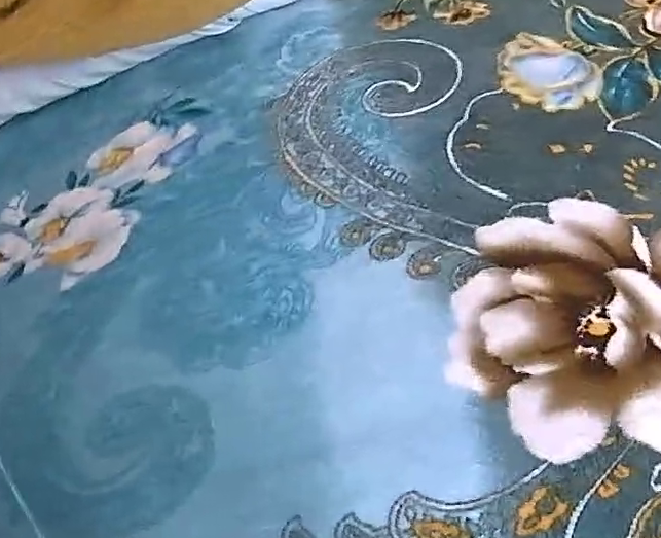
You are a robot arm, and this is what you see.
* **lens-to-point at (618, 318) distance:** 391 mm
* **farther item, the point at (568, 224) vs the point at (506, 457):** the point at (568, 224)
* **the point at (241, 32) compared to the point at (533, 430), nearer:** the point at (533, 430)
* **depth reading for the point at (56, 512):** 421 mm
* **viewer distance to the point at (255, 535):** 379 mm
